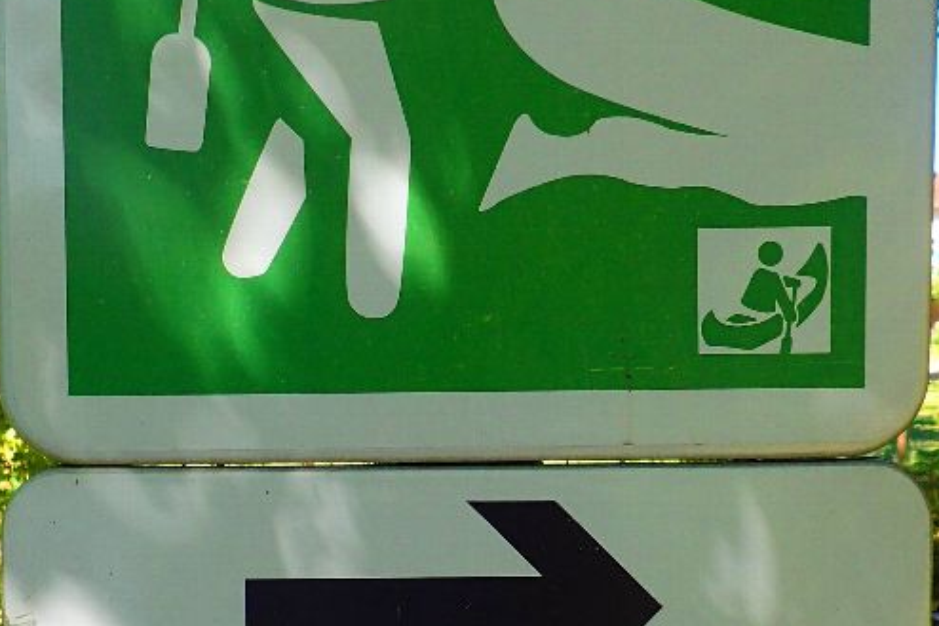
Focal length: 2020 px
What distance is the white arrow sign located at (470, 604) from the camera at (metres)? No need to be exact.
1.08 m
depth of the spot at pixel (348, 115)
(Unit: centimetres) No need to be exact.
107 cm
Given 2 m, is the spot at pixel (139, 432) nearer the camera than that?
Yes
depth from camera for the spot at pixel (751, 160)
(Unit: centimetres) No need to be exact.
107 cm
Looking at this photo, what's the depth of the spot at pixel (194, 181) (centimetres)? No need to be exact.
107 cm
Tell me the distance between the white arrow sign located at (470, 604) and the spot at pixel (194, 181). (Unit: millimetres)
267 mm
